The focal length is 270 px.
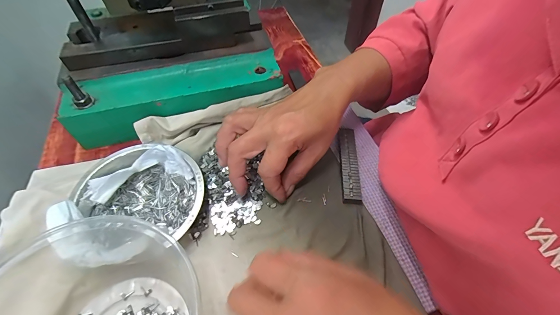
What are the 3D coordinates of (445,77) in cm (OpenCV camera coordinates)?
(13.3, -6.4, 21.5)

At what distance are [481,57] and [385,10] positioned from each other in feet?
5.193

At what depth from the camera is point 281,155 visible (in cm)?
24.1

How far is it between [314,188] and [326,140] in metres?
0.057

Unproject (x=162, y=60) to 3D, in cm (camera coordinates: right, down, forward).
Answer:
(-14.4, -12.0, 33.0)

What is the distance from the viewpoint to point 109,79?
1.029 ft

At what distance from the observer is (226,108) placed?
31.3 cm

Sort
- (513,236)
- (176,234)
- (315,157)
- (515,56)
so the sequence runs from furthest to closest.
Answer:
(315,157), (176,234), (515,56), (513,236)

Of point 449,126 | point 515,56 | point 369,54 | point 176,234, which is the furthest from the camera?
point 369,54

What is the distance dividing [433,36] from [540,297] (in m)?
0.275

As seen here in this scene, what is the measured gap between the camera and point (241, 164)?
0.826 ft

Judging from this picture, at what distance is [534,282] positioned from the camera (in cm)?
12.8

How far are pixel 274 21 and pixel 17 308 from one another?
0.541 m

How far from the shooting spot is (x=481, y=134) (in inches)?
6.64

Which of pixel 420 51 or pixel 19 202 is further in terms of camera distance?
pixel 420 51

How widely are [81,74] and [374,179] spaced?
1.167ft

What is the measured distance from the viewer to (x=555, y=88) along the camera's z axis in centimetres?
13.2

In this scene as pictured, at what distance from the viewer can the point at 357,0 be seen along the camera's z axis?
1.550 metres

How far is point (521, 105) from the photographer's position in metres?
0.147

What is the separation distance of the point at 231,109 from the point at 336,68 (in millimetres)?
127

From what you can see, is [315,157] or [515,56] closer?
[515,56]

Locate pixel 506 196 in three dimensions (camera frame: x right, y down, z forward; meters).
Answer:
(0.117, 0.020, 0.139)

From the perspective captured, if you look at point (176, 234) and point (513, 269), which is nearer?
point (513, 269)
